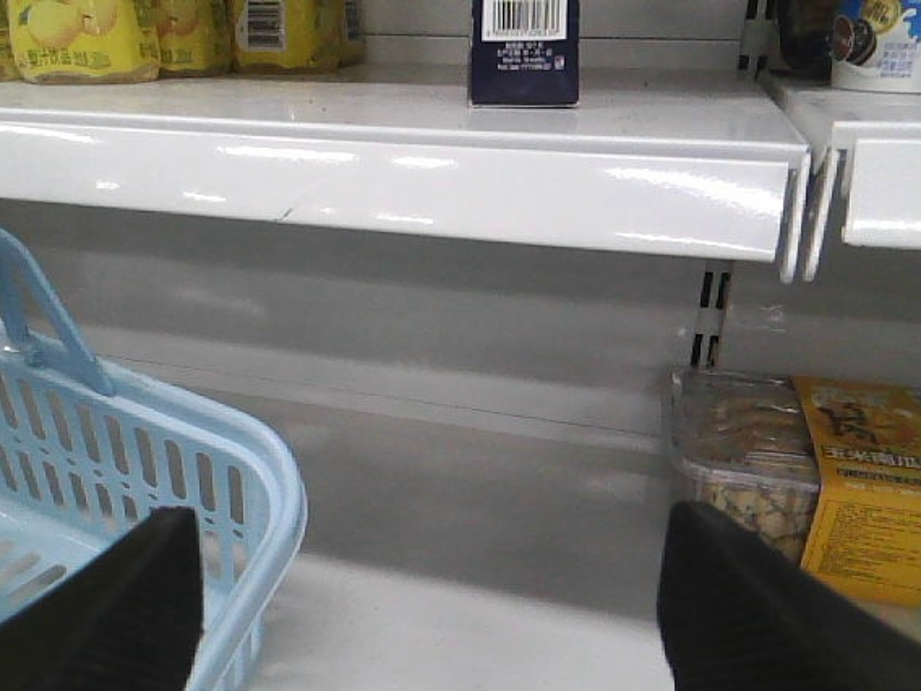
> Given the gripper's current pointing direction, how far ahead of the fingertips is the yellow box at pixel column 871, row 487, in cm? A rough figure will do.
Approx. 30 centimetres.
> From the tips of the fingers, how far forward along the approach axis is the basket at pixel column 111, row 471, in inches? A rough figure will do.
About 11 inches, forward only.
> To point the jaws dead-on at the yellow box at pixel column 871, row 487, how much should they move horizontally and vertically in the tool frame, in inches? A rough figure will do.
You'd move 10 inches right and 6 inches down.
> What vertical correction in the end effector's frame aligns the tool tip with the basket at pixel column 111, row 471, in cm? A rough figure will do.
Move the gripper 13 centimetres down.
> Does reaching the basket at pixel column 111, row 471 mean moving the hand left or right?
The answer is left.
